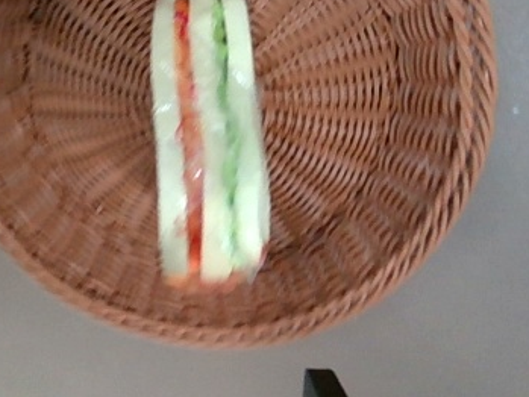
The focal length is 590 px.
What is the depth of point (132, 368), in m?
0.45
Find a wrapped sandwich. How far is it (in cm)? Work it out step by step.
Location: (209, 131)
Edge pixels: (154, 140), (260, 135)
Size in the image = sqrt((260 - 154)**2 + (140 - 135)**2) = 106 px
Real size ~ 5.0 cm
Depth = focal length * real size / size in the image = 590 * 5.0 / 106 = 27.8 cm
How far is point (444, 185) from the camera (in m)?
0.29
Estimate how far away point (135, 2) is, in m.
0.33
